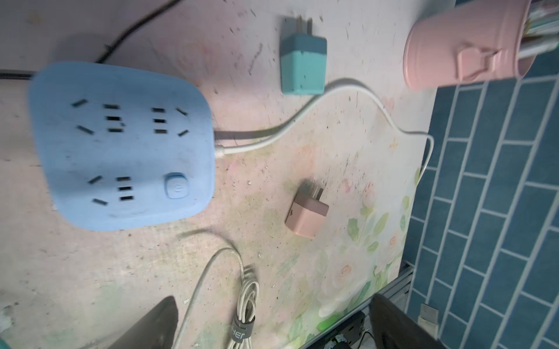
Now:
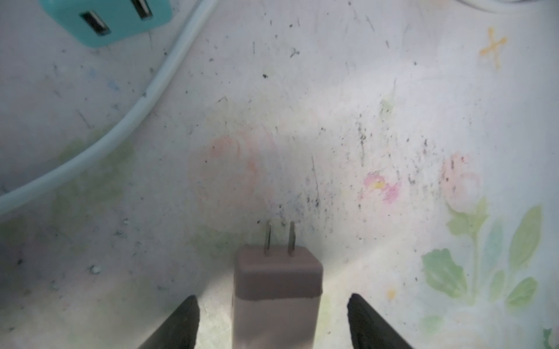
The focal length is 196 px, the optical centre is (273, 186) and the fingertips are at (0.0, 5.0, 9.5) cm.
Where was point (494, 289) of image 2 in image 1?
[365, 242]
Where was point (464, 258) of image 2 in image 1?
[360, 225]
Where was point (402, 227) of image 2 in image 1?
[347, 205]
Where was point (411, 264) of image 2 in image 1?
[344, 221]
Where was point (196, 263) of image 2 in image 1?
[281, 193]
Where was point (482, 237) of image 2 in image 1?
[368, 219]
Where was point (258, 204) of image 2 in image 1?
[308, 177]
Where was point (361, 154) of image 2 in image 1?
[344, 170]
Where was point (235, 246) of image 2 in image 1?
[295, 191]
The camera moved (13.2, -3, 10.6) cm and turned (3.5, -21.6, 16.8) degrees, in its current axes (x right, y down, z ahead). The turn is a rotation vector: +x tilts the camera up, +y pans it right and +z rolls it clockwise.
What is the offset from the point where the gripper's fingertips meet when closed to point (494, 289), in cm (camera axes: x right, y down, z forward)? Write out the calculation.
Same point in image 1: (365, 242)
Lens distortion: small
Without the rotation = (365, 242) rotated by (-3.5, 21.6, -16.8) degrees = (505, 224)
Shift in y = 224 - 289 = -65 px
Pixels from centre = 224 - 186 = 38 px
Depth = (focal length * move down - pixels from centre * move ahead) / shift = (196 * (-3) - 38 * 10.6) / (-65) = (-588 - 402.8) / (-65) = -990.8 / (-65) = 15.2 cm
Right of the camera: about 17.3 cm
Down from the camera: about 7.4 cm
From the fingertips = (right, down, depth) - fingertips = (17.3, 7.4, 15.2) - (0.0, 5.0, 9.5) = (17.3, 2.4, 5.7) cm
Would the fingertips close on that exact spot? no
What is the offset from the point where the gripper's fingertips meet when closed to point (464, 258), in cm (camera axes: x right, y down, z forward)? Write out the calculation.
Same point in image 1: (360, 225)
Lens distortion: small
Without the rotation = (360, 225) rotated by (-3.5, 21.6, -16.8) degrees = (487, 203)
Shift in y = 203 - 258 = -55 px
Pixels from centre = 203 - 186 = 17 px
Depth = (focal length * move down - pixels from centre * move ahead) / shift = (196 * (-3) - 17 * 10.6) / (-55) = (-588 - 180.2) / (-55) = -768.2 / (-55) = 14.0 cm
Right of the camera: about 13.7 cm
Down from the camera: about 4.8 cm
From the fingertips = (right, down, depth) - fingertips = (13.7, 4.8, 14.0) - (0.0, 5.0, 9.5) = (13.7, -0.2, 4.5) cm
Would the fingertips close on that exact spot? no
